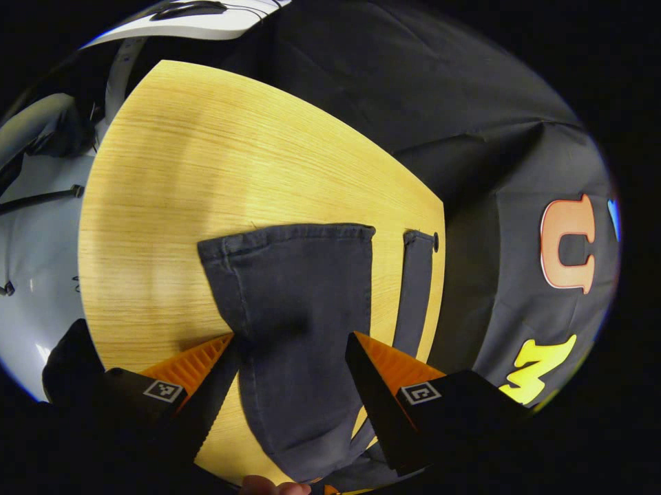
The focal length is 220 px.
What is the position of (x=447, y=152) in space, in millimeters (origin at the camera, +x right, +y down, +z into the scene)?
(434, -385, 648)

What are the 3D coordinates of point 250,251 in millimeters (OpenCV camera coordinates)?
(-52, 3, 139)

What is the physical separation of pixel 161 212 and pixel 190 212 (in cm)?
1.9

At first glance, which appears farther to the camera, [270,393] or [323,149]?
[323,149]

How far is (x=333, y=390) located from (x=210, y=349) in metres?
0.18

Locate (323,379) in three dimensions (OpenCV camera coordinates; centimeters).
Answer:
(-0.2, 15.5, 19.2)

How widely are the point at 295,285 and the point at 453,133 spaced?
2.693ft

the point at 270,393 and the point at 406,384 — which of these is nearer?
the point at 406,384

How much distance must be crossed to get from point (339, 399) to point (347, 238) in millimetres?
225

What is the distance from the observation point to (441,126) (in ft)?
1.96

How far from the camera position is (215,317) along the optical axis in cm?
12.4

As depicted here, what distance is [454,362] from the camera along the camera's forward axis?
596 millimetres

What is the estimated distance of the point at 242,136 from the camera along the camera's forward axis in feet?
0.44

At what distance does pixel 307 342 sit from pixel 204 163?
0.18 meters

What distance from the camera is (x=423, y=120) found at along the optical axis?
60.2 cm

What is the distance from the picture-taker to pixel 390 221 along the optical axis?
0.31 m

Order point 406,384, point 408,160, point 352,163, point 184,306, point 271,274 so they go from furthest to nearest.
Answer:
point 408,160 > point 352,163 > point 271,274 > point 184,306 > point 406,384

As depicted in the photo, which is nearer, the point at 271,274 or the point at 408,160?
the point at 271,274

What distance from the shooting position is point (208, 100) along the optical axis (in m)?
0.11

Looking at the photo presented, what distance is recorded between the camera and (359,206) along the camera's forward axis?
0.25 m

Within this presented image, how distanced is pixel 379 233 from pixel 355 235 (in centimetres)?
6.2

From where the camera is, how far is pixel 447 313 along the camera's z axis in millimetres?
649

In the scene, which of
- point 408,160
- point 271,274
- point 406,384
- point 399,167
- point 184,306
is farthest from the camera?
point 408,160
